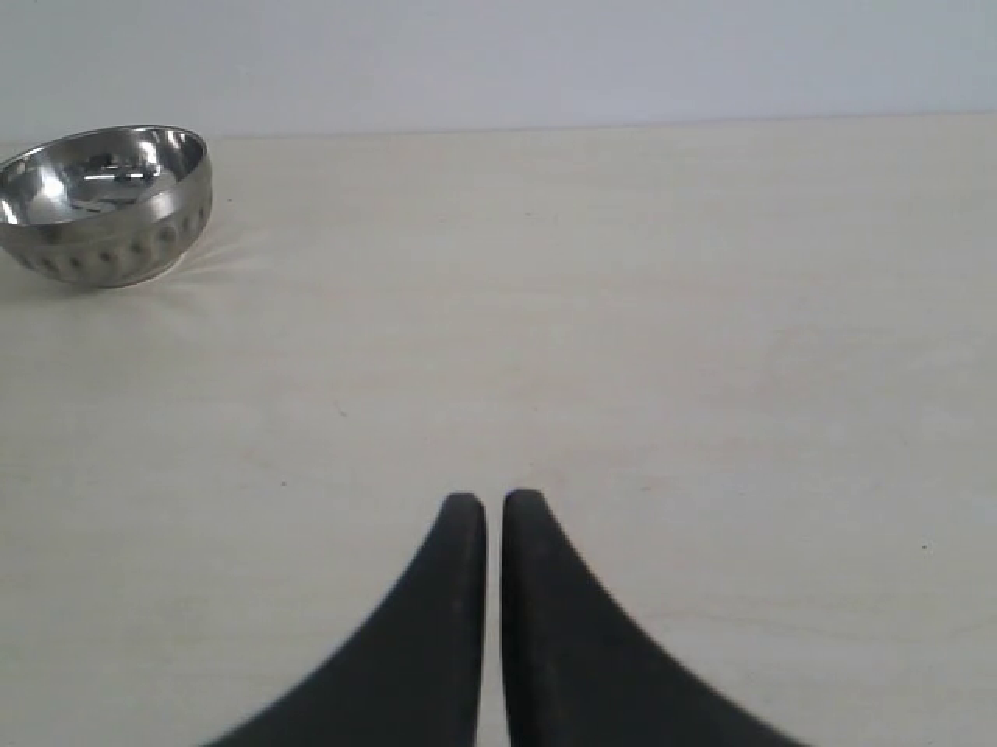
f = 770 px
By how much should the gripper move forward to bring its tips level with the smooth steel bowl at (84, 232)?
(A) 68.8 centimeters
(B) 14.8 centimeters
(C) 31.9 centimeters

C

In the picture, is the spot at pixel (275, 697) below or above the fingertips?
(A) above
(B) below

B

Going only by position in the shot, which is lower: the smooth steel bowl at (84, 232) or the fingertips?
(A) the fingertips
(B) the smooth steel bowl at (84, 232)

A

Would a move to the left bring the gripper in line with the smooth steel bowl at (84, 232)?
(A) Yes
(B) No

A

